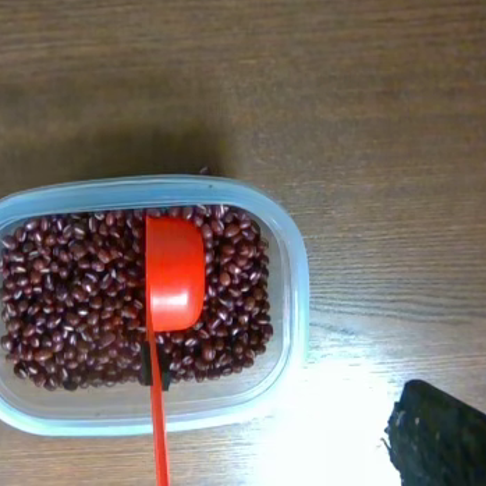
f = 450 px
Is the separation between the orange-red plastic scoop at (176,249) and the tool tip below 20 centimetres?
Yes.
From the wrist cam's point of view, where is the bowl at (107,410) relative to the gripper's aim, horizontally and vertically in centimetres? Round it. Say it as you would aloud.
Left four centimetres; down ten centimetres.
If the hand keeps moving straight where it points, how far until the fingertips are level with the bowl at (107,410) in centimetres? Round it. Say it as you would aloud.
Nine centimetres.
